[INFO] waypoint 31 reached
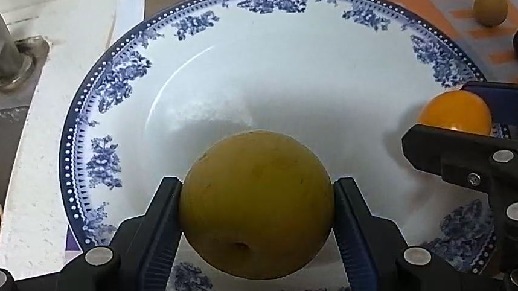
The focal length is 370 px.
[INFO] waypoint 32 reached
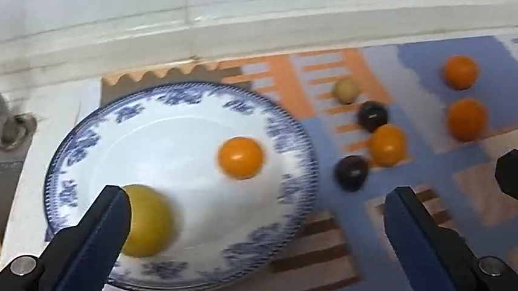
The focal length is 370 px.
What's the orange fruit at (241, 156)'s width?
About 1.4 inches.
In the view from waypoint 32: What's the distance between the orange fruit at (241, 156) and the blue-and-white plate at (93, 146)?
About 5.4 inches.
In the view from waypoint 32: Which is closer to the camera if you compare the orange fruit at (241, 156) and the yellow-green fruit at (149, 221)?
The yellow-green fruit.
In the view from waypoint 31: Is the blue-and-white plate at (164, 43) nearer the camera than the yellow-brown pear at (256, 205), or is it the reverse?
The yellow-brown pear.
